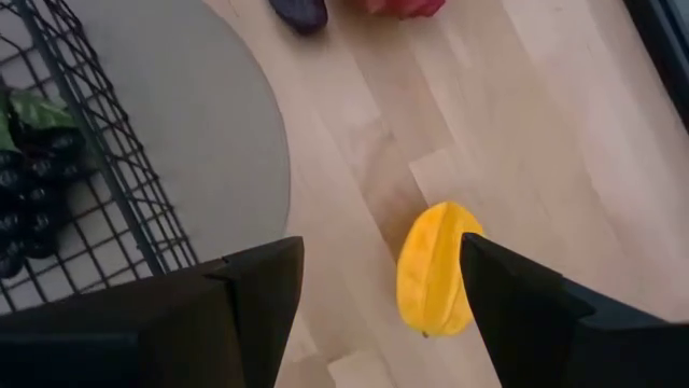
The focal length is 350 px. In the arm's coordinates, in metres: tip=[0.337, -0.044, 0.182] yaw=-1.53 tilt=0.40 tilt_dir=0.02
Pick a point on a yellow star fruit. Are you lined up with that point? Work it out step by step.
Yellow star fruit: pixel (435, 268)
Spot straight below the gripper: (353, 226)
Error right in the picture ≈ 0.057 m
Error up in the picture ≈ -0.029 m
Picture right, in the arm's axes = (cos(yaw), sin(yaw)) = (cos(-1.53), sin(-1.53)) = (0.041, -0.999)
Picture up, in the arm's axes = (-sin(yaw), cos(yaw)) = (0.999, 0.041)
Move = error right × picture right + error up × picture up = 0.057 × (0.041, -0.999) + (-0.029) × (0.999, 0.041) = (-0.027, -0.058) m
Target = tip + move = (0.337, -0.044) + (-0.027, -0.058) = (0.310, -0.102) m
Distance to move = √((-0.027)² + (-0.058)²) = 0.064 m
Lined up (within 0.02 m)? 0.064 ≥ 0.02, so no
